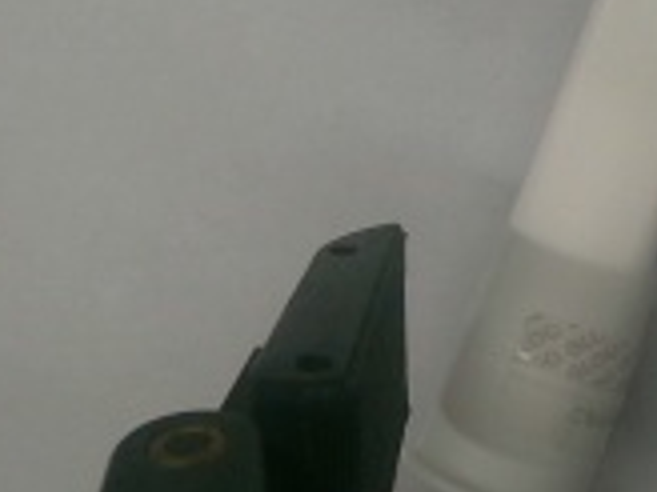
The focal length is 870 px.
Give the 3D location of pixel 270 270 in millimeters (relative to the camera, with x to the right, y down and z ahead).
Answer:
(-9, 4, 145)

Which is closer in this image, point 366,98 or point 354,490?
point 354,490

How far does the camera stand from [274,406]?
73mm

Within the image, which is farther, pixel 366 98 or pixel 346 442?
pixel 366 98

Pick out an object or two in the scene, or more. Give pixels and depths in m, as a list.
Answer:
- white tube-shaped marker (606, 258): 0.104 m

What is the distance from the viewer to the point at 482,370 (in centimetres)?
10.9

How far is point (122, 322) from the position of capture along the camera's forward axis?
6.07 inches

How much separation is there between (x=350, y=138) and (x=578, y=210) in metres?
0.047

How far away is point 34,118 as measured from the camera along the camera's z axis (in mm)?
164

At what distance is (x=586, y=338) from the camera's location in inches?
4.09

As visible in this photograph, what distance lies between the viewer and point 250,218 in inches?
5.80

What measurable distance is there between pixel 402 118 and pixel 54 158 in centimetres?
6.4

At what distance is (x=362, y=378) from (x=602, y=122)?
0.051 metres

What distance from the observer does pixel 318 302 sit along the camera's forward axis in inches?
3.36

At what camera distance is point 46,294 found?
0.160 meters

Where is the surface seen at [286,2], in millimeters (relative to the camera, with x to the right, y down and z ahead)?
(-6, -41, 148)

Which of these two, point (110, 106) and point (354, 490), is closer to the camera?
point (354, 490)

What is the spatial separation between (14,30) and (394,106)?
2.92 inches
